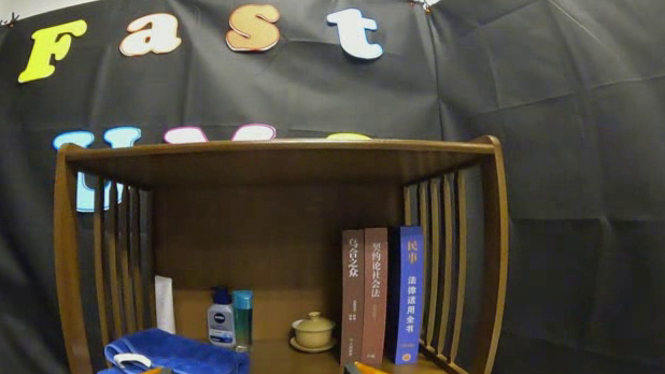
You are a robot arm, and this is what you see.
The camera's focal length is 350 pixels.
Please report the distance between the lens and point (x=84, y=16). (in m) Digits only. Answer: 1.01
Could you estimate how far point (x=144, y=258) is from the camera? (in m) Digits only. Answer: 0.59
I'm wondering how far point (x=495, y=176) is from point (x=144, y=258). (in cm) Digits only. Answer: 62
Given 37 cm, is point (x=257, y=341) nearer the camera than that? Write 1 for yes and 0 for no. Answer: 0
